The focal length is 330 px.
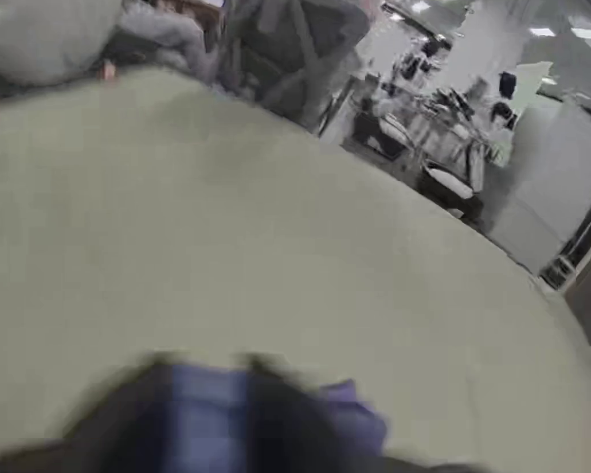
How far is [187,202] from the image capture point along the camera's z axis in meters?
0.451

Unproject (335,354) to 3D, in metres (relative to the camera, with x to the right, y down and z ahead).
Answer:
(0.050, 0.134, 0.365)

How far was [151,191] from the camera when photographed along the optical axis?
1.412 feet

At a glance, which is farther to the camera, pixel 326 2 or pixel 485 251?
pixel 485 251

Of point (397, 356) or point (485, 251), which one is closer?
point (397, 356)

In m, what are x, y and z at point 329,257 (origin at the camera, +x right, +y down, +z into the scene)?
(0.055, 0.033, 0.523)

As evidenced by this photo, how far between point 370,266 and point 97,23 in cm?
85.0

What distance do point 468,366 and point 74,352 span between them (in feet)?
1.788

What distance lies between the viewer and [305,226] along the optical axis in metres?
0.561

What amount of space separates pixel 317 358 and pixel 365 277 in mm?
206

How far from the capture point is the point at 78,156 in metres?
0.407

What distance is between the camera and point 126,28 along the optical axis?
108.5 cm

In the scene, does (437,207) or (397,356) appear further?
(437,207)

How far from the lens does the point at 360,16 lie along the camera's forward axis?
0.782 metres

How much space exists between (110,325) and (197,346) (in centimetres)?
8.4

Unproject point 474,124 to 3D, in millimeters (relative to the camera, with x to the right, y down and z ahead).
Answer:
(1770, -1006, 2786)

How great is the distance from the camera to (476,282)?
0.765 m

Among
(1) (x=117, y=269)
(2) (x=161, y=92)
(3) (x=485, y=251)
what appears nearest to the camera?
(1) (x=117, y=269)

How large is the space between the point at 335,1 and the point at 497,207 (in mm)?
3370

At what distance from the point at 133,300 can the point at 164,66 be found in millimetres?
1228

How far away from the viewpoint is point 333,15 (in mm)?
793

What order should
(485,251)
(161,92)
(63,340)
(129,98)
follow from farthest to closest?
1. (485,251)
2. (161,92)
3. (129,98)
4. (63,340)

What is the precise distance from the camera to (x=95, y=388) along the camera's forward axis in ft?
0.672
